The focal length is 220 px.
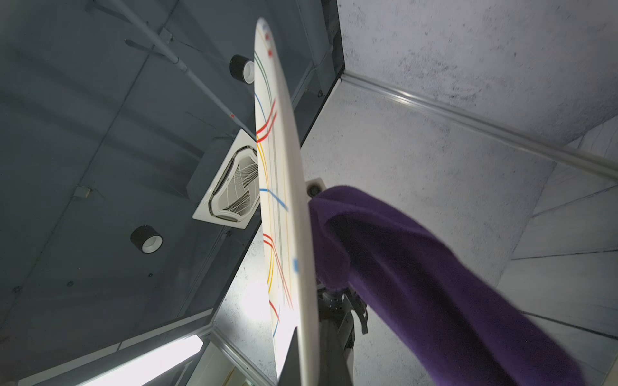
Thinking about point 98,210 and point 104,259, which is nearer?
point 98,210

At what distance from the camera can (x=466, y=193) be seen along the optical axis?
626 mm

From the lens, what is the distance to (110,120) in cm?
148.5

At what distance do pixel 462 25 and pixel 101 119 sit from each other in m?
1.974

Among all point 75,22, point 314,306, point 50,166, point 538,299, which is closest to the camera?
point 314,306

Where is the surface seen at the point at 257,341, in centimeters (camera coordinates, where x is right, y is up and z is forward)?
(-15.8, -42.0, 71.0)

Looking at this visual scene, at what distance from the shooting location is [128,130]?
158.9cm

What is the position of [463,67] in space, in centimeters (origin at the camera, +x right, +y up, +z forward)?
(38.5, 31.4, 53.1)

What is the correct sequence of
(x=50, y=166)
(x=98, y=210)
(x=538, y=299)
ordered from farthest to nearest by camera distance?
(x=98, y=210) > (x=50, y=166) > (x=538, y=299)

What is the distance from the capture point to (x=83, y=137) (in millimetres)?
1415

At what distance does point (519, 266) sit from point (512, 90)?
1.353 feet

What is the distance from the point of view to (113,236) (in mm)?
1839

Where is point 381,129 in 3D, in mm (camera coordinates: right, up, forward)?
(248, 230, 712)

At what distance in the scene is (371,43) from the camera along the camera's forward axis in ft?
1.980

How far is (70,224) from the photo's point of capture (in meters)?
1.569

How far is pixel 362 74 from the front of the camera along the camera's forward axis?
0.725 m

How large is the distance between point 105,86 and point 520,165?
2.125 metres

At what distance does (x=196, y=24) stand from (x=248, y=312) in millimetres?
1933

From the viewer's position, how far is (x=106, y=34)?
128.3cm

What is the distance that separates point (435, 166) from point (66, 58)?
1.941 meters

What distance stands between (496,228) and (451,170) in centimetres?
18.8

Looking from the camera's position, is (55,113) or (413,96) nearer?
(413,96)

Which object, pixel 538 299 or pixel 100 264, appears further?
pixel 100 264
